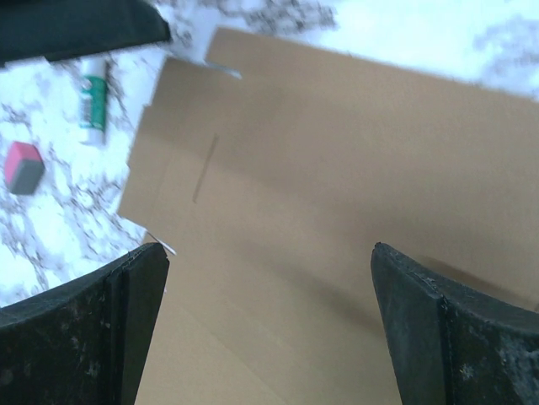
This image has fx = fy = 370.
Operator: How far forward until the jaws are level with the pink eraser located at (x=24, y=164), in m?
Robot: About 0.201 m, forward only.
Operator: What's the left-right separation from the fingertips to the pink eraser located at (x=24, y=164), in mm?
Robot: Close to 268 mm left.
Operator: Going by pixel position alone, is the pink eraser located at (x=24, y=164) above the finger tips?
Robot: Yes.
